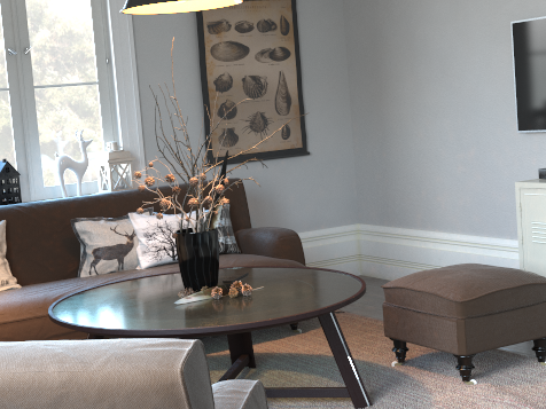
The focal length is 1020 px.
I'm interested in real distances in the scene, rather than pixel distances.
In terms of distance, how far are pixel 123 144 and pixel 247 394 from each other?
3.88m

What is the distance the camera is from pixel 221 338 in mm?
5477

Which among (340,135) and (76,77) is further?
(340,135)

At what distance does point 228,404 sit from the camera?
2.44 m

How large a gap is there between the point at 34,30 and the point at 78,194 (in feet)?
3.32

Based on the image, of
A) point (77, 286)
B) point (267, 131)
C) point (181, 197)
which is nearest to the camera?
point (77, 286)

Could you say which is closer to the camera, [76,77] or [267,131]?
[76,77]

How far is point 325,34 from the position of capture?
22.8ft

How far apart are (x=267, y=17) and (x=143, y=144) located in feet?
3.95

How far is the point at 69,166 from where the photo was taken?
19.2ft

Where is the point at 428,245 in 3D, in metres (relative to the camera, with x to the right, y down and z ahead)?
(0.97, 0.26, 6.51)

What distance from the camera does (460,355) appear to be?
427 cm

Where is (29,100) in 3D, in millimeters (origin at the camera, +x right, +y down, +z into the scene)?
(-1443, -619, 5929)

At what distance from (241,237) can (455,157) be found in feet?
4.70

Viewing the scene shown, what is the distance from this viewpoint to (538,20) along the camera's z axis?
217 inches

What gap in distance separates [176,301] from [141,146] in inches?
94.0

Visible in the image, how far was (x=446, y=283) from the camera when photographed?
14.3ft

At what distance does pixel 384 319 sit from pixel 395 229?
2.20m

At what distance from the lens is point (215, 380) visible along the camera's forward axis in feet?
15.1

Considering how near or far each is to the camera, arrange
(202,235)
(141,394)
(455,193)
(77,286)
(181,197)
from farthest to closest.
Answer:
(455,193) → (181,197) → (77,286) → (202,235) → (141,394)

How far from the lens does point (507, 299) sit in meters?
4.34

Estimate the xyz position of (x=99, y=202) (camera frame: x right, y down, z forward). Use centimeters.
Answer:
(-95, -1, 552)

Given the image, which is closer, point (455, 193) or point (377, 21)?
point (455, 193)
